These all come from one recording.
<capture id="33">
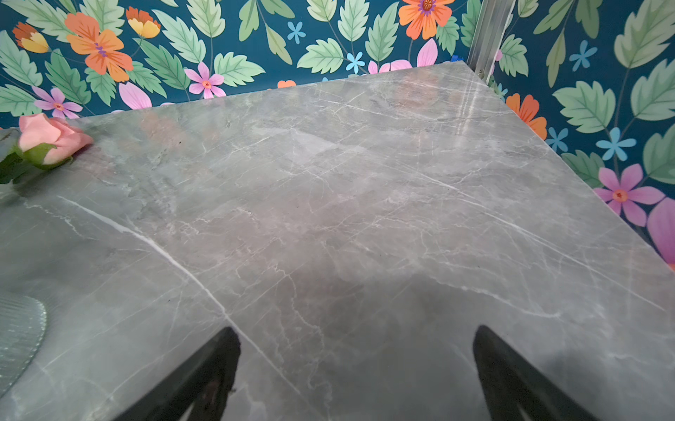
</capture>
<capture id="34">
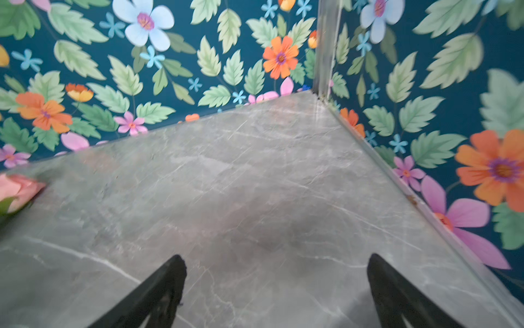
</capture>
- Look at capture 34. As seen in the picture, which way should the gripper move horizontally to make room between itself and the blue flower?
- Right.
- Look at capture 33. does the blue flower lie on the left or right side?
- Right.
